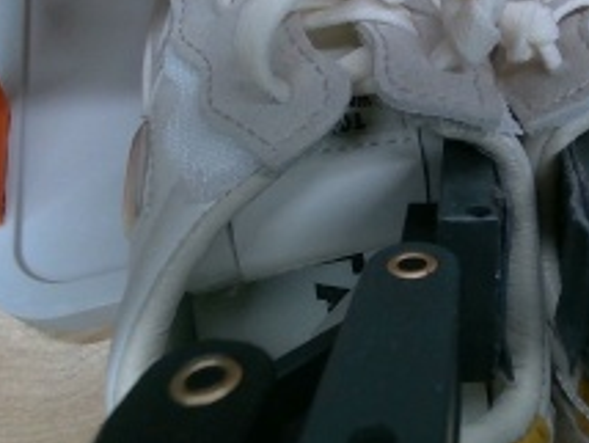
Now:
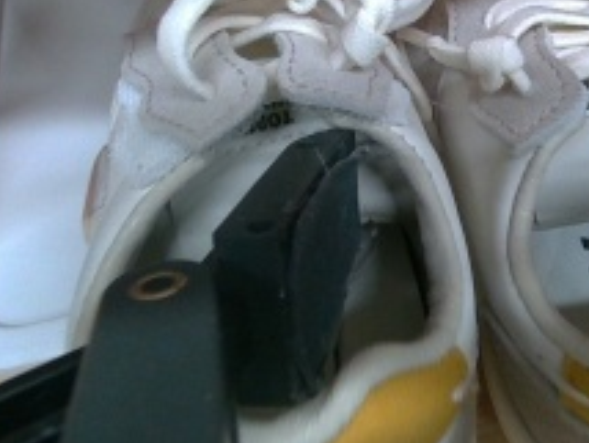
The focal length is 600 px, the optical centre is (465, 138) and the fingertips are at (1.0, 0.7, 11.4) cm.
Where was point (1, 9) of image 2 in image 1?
[29, 0]
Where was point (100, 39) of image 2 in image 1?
[122, 27]
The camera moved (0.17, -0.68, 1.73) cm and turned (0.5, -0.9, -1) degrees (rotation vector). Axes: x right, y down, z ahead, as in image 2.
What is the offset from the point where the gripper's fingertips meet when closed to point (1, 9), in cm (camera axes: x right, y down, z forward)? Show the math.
Same point in image 1: (29, 0)
Lens distortion: small
With the camera's turn undone = (29, 0) rotated by (-0.5, 0.9, 1) degrees = (46, 0)
Disparity in x = 46 − 1 = 45 px
Pixels from centre = 46 − 465 = -419 px
Depth = (focal length × move right − pixels from centre × move ahead) / disparity = (600 × 0.17 − (-419) × 1.73) / 45 = (102 − (-724.87)) / 45 = 826.87 / 45 = 18.4 cm
Right of the camera ≈ -14.4 cm
Down from the camera ≈ -4.0 cm
From the fingertips = (right, down, depth) − fingertips = (-14.4, -4.0, 18.4) − (1.0, 0.7, 11.4) = (-15.4, -4.7, 7.0) cm
Is that point where the fingertips would close? no
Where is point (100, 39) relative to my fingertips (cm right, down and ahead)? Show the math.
Same point in image 1: (122, 27)
Lens distortion: small
With the camera's turn undone = (122, 27) rotated by (-0.5, 0.9, 1) degrees = (137, 28)
Disparity in x = 137 − 100 = 37 px
Pixels from centre = 137 − 465 = -328 px
Depth = (focal length × move right − pixels from centre × move ahead) / disparity = (600 × 0.17 − (-328) × 1.73) / 37 = (102 − (-567.44)) / 37 = 669.44 / 37 = 18.1 cm
Right of the camera = (x − centre x) × depth / focal length = (100 − 465) × 18.1 / 600 = -11.0 cm
Down from the camera = (y − centre y) × depth / focal length = (39 − 138) × 18.1 / 600 = -3.0 cm
From the fingertips = (right, down, depth) − fingertips = (-11.0, -3.0, 18.1) − (1.0, 0.7, 11.4) = (-12.0, -3.7, 6.7) cm
Is that point where the fingertips would close? no
